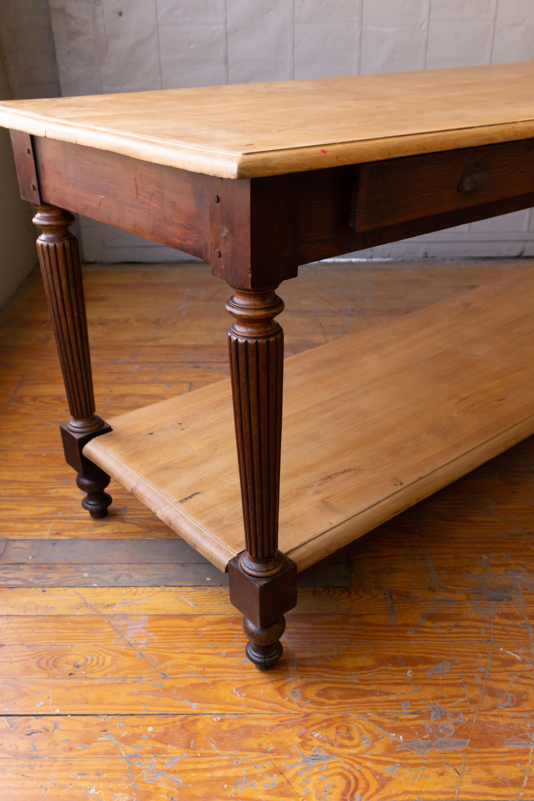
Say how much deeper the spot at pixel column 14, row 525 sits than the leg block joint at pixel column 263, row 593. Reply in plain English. Estimated 42 centimeters.
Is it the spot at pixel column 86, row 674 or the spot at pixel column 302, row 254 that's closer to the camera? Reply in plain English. The spot at pixel column 302, row 254 is nearer.
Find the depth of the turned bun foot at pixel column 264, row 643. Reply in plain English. I'd estimate 162 centimeters.
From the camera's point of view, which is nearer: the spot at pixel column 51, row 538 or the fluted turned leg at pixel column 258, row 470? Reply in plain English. That's the fluted turned leg at pixel column 258, row 470.
